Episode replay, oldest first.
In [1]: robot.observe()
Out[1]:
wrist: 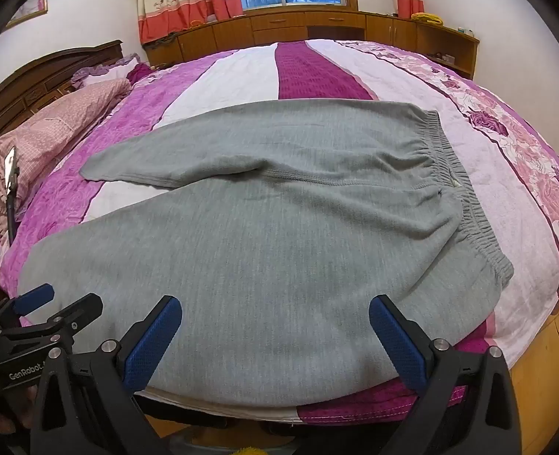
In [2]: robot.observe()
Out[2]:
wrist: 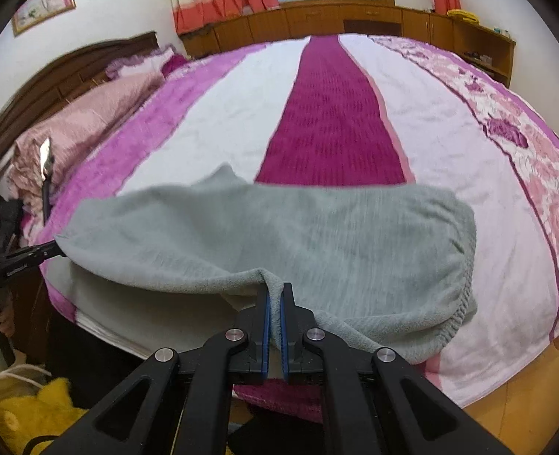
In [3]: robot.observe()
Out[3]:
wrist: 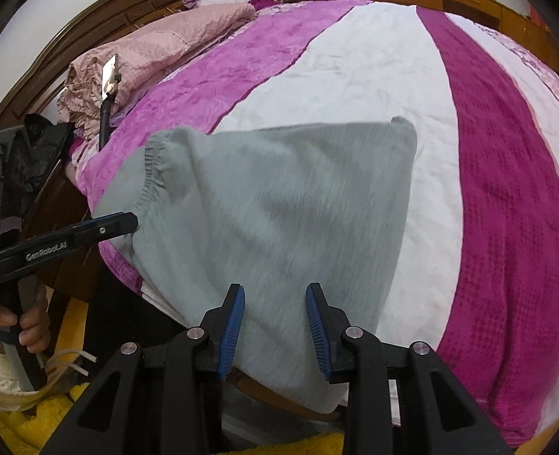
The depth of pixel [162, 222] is 19.3cm.
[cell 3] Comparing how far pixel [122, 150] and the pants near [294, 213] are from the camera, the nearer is the pants near [294, 213].
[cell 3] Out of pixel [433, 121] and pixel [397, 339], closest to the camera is pixel [397, 339].
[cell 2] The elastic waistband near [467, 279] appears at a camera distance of 11.7cm.
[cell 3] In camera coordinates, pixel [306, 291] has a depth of 11.9cm.
